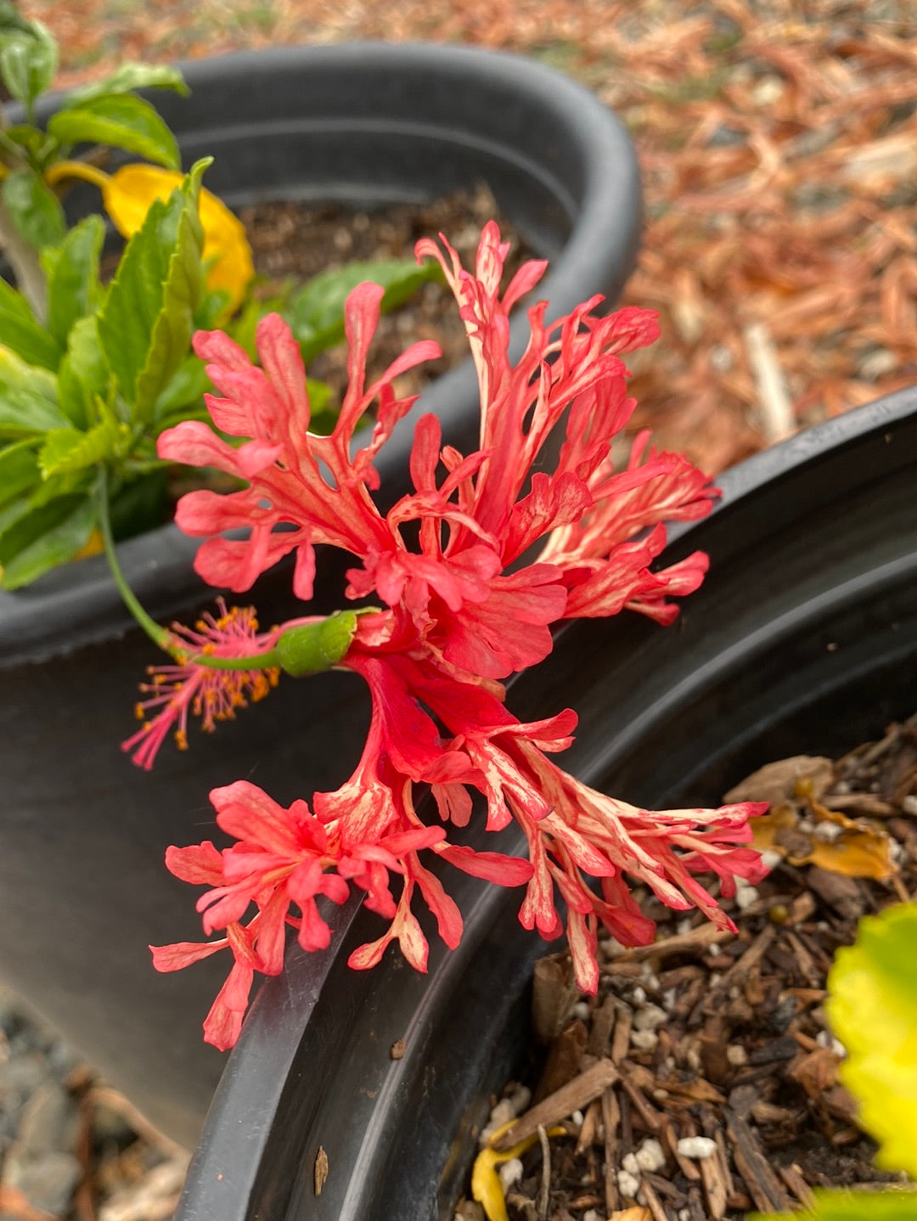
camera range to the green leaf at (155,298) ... 0.207 m
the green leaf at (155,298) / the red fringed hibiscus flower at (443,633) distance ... 0.066 m
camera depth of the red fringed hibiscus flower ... 0.168 m
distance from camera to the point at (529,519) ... 0.165 m
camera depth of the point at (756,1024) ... 0.194 m
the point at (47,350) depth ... 0.227 m
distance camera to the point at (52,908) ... 0.250 m
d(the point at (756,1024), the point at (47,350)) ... 0.124 m
